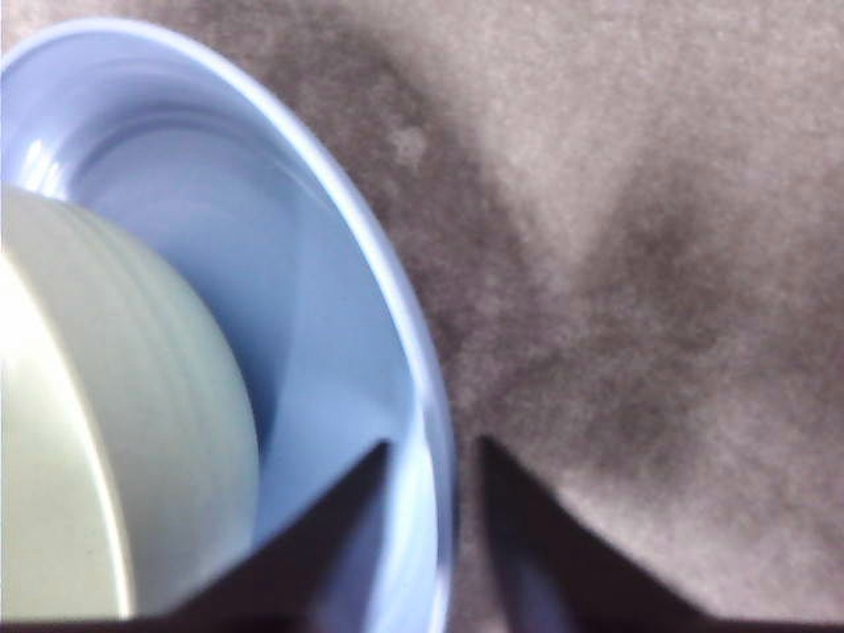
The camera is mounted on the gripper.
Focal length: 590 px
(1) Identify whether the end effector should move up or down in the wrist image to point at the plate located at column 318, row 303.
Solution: Head up to aim at the plate located at column 318, row 303.
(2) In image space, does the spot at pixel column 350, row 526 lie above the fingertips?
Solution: Nope.
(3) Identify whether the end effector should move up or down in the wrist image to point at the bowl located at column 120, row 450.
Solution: Head up to aim at the bowl located at column 120, row 450.
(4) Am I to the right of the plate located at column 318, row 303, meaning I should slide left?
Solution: Yep.
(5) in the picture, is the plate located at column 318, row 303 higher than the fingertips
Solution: Yep.
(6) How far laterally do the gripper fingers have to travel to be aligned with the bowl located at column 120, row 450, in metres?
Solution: From here, 0.05 m to the left.
